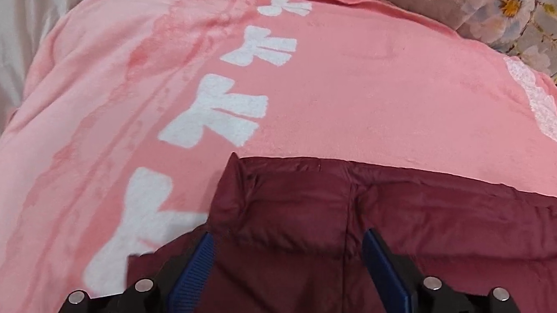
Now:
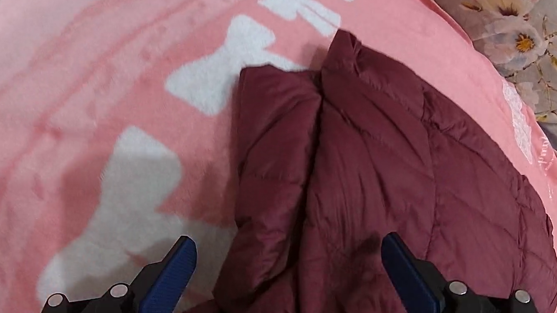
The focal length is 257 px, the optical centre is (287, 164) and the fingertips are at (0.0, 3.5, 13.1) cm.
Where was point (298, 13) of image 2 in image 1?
[205, 127]
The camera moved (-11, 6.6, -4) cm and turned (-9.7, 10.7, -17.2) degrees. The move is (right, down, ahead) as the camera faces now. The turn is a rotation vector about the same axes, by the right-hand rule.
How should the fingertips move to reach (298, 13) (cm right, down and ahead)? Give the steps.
Same point in image 1: (205, 127)
Lens distortion: large, but it has little effect on this depth
With the camera's turn undone = (205, 127) rotated by (9.7, -10.7, 17.2) degrees = (167, 43)
Disparity in x = 167 - 298 = -131 px
Pixels from centre = 167 - 287 = -120 px
Depth = (focal length * move right - pixels from centre * move ahead) / disparity = (257 * (-11) - (-120) * (-4)) / (-131) = (-2827 - 480) / (-131) = -3307 / (-131) = 25.2 cm
Right of the camera: about 1.2 cm
Down from the camera: about -16.8 cm
From the fingertips = (right, down, depth) - fingertips = (1.2, -16.8, 25.2) - (0.0, 3.5, 13.1) = (1.2, -20.3, 12.1) cm
Between the fingers? no
